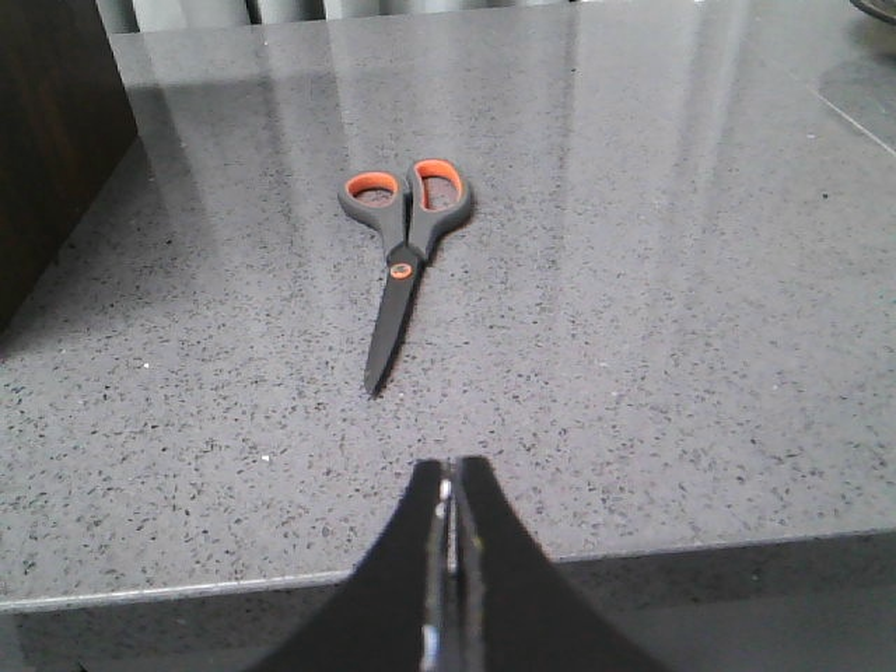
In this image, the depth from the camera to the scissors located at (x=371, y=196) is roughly 0.419 meters.
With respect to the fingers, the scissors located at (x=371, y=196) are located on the left.
